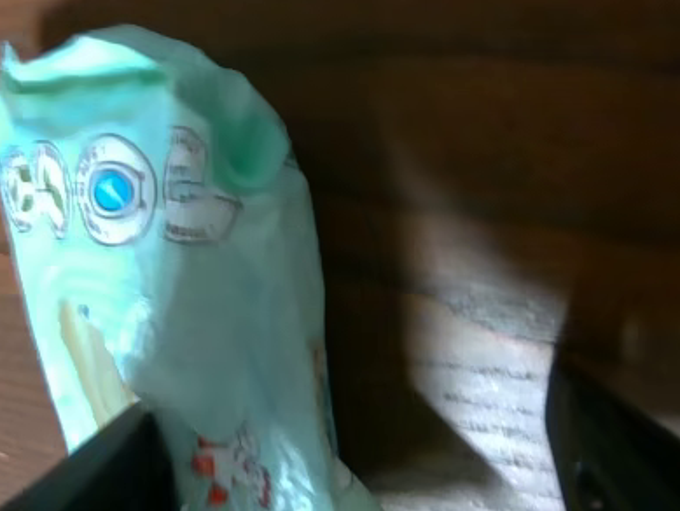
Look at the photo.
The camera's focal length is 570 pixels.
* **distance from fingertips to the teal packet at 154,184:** 2 in.
